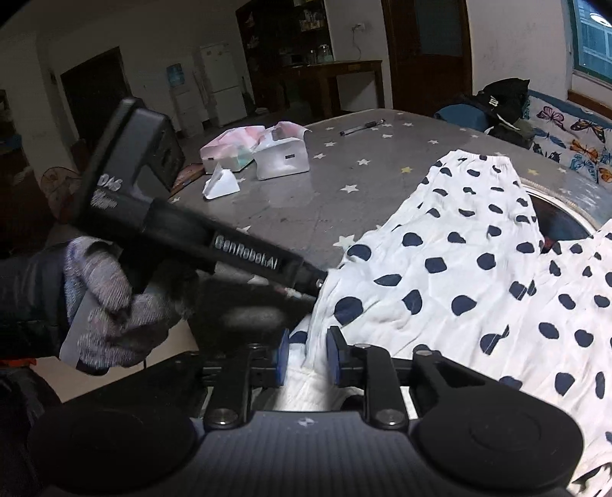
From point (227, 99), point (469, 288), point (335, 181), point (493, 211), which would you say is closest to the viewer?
point (469, 288)

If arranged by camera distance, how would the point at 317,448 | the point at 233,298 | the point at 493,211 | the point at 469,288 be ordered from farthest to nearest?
1. the point at 493,211
2. the point at 233,298
3. the point at 469,288
4. the point at 317,448

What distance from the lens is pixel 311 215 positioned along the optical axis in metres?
0.340

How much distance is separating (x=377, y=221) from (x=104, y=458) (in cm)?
31.1

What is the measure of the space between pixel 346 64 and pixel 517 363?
2.610 metres

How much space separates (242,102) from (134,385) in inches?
191.85

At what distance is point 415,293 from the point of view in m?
0.212

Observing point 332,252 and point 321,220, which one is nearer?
point 332,252

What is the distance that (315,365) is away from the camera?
0.479ft

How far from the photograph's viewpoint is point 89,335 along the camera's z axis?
0.137m

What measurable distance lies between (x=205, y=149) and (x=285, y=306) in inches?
15.34

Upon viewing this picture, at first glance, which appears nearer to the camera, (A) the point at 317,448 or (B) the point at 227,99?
(A) the point at 317,448

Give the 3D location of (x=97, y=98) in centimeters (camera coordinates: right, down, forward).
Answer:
(-322.9, -257.8, 296.5)

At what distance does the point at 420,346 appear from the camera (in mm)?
176

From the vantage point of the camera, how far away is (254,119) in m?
3.966

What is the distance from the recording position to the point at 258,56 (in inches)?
144.21

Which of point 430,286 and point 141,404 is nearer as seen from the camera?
point 141,404

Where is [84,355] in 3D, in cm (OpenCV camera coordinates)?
(-14.5, 6.0, 13.8)

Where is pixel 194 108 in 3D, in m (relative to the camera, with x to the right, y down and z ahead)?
(-1.810, -2.555, 3.906)

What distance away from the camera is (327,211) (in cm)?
34.1

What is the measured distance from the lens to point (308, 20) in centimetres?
252.4

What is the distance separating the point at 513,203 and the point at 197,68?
4.844m

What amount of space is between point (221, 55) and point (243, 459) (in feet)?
15.889
